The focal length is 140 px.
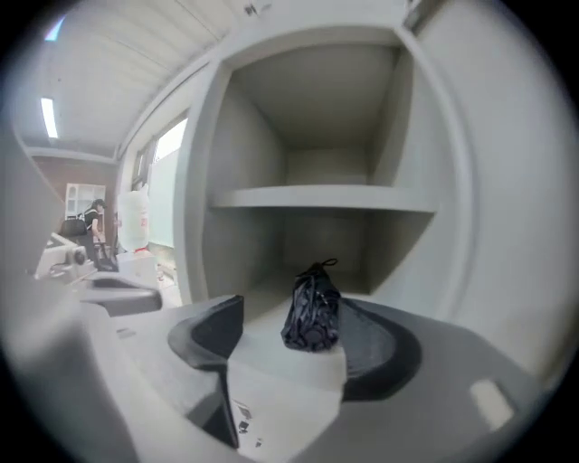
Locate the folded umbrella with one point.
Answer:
(311, 312)

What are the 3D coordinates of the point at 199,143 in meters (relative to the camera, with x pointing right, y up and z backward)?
(-0.106, 0.102, -0.126)

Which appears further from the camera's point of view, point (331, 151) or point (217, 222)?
point (331, 151)

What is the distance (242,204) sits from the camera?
0.167m

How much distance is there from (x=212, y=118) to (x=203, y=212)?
12.2cm

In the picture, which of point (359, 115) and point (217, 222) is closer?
point (217, 222)

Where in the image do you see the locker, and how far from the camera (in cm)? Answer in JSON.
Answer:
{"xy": [317, 197], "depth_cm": 14.5}

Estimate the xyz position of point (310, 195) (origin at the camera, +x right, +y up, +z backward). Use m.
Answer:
(0.022, 0.039, -0.147)

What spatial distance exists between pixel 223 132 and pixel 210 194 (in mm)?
92

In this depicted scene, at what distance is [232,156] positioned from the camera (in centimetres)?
19.4

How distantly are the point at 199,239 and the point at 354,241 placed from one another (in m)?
0.455

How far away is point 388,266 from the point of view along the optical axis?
222mm

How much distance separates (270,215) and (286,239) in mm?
168

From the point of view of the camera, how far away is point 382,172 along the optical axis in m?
0.272

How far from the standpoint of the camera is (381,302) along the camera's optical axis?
22.6 cm

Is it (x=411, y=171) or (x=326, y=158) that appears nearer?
(x=411, y=171)

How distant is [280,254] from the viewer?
1.628 ft

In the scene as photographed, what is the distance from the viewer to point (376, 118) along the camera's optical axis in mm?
237

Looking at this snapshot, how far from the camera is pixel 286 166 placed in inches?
18.13
